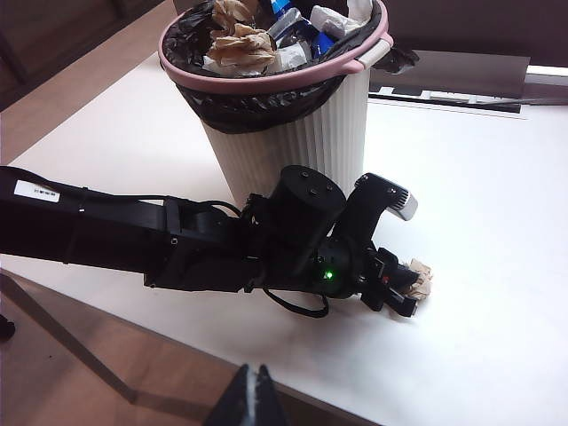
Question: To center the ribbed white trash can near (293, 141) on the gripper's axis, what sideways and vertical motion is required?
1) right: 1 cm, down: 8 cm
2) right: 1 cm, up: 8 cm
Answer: 1) right: 1 cm, down: 8 cm

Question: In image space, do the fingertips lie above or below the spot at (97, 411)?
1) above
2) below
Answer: 1) above

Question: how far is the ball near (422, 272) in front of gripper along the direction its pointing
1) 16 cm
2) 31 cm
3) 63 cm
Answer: 2) 31 cm

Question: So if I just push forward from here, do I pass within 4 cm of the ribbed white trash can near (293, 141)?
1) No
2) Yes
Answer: 1) No

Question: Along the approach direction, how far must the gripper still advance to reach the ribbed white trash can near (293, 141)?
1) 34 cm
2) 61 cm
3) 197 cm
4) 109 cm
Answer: 1) 34 cm

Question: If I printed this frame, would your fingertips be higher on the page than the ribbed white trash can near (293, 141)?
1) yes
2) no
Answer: 2) no

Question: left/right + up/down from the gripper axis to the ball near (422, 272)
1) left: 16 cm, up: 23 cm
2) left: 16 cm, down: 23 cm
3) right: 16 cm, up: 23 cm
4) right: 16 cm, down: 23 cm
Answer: 4) right: 16 cm, down: 23 cm

